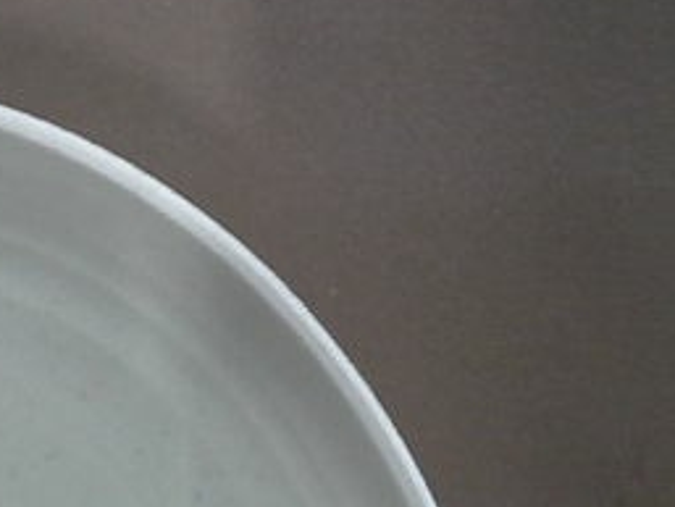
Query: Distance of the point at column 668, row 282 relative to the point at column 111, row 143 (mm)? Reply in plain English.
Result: The actual distance between the point at column 111, row 143 and the point at column 668, row 282 is close to 87 millimeters.
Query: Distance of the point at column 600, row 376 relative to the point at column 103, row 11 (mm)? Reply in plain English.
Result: The actual distance between the point at column 103, row 11 and the point at column 600, row 376 is close to 95 millimeters.
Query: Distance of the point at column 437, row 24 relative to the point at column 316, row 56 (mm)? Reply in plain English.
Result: The actual distance between the point at column 316, row 56 and the point at column 437, row 24 is close to 19 millimeters.
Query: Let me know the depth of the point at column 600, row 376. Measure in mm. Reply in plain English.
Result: The image puts the point at column 600, row 376 at a depth of 183 millimeters.
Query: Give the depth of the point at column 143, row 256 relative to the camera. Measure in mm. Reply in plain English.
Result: The camera sees the point at column 143, row 256 at a depth of 176 millimeters.
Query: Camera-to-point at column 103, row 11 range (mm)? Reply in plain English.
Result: The camera sees the point at column 103, row 11 at a depth of 189 millimeters.
